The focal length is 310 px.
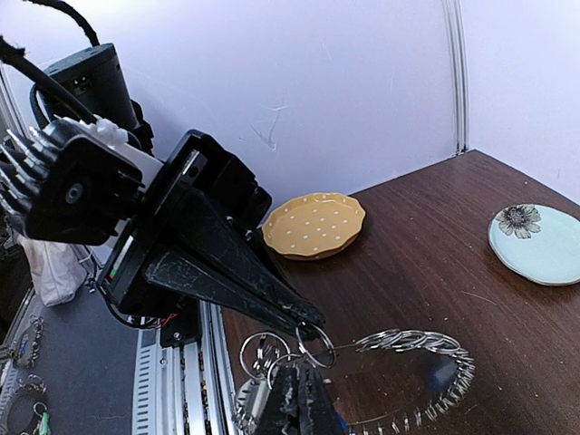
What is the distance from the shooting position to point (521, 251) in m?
0.393

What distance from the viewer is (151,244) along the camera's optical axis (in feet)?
0.423

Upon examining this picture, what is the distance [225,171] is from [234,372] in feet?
1.022

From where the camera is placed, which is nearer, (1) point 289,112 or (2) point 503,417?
(2) point 503,417

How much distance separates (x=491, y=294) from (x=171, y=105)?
63.8 centimetres

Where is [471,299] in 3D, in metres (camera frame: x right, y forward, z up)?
(0.245, 0.366, -0.116)

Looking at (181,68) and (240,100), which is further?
(240,100)

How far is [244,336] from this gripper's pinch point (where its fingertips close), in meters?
0.351

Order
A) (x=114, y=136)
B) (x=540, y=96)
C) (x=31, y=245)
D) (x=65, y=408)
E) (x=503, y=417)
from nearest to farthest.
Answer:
(x=114, y=136) < (x=503, y=417) < (x=65, y=408) < (x=540, y=96) < (x=31, y=245)

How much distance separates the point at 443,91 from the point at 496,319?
0.593 metres

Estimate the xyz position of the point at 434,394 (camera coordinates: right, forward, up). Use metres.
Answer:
(0.156, 0.278, -0.200)

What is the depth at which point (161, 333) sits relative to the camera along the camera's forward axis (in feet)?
1.419

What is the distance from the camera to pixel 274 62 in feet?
1.839

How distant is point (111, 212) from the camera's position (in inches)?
3.82

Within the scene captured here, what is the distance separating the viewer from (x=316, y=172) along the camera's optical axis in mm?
701

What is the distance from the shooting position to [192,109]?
1.843ft

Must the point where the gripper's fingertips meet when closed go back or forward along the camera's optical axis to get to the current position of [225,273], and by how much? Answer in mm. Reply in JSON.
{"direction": "forward", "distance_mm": 33}

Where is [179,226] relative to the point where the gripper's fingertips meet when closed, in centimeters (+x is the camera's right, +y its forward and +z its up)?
(-5.2, 3.7, 5.0)

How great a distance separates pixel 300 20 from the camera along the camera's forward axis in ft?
1.741

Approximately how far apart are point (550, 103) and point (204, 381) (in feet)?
2.566

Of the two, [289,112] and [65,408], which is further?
[289,112]

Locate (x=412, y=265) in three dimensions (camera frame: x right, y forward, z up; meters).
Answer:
(0.183, 0.448, -0.078)

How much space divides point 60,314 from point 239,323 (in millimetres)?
450

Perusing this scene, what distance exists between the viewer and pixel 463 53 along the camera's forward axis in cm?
61.9

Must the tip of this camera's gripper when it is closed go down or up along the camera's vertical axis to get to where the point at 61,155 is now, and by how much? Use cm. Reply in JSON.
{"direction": "up", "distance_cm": 7.1}

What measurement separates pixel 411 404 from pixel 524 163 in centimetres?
59.6

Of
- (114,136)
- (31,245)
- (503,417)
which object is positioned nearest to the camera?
(114,136)
